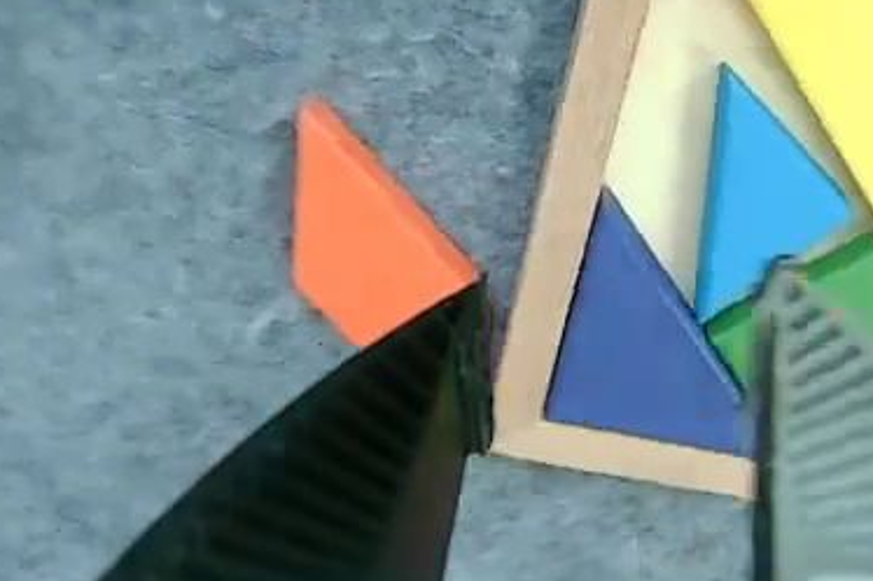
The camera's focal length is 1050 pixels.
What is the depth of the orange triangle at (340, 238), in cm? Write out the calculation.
Real size ~ 2.6 cm
Endpoints: (294, 281), (399, 185)
Apparent size = sqrt((399 - 294)**2 + (281 - 185)**2) = 142 px
Distance from the camera = focal length * real size / apparent size = 1050 * 2.6 / 142 = 19.2 cm
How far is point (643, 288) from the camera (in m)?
0.189
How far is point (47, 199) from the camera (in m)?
0.193
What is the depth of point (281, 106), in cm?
18.5
